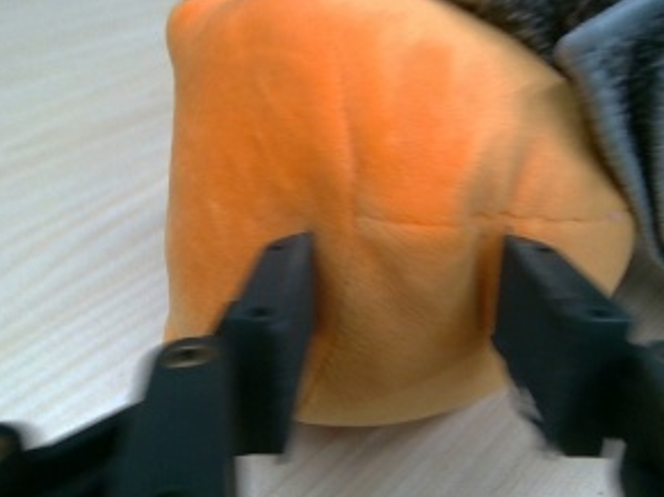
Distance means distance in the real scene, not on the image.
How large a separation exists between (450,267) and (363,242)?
0.017 metres

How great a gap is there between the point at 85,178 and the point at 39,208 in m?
0.023

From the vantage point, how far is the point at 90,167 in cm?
23.3

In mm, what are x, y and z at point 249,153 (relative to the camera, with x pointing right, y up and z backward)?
(-16, 19, -101)

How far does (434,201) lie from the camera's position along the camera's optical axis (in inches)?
3.59

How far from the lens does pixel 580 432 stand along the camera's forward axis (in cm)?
6.9

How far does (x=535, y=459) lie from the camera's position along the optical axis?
0.150 metres

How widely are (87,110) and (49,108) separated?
0.020 meters

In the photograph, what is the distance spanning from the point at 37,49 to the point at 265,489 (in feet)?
0.939

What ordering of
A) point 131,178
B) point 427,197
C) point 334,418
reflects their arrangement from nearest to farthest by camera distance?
point 427,197 → point 334,418 → point 131,178

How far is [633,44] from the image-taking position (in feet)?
0.322

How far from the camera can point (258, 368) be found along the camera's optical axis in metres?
0.072

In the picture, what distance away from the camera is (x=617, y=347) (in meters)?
0.065

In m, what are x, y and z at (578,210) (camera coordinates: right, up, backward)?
(0.051, 0.008, -0.099)

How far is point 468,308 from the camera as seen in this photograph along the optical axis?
3.88 inches

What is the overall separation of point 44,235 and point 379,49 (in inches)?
6.68

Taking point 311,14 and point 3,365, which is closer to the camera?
point 311,14

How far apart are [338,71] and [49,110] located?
0.223 meters

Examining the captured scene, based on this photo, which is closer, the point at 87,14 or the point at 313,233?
the point at 313,233

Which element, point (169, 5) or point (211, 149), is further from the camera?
point (169, 5)

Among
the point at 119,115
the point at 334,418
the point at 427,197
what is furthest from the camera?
the point at 119,115

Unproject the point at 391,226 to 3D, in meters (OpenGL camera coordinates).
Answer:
(0.011, 0.004, -0.091)

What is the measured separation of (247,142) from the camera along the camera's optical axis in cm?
10.1
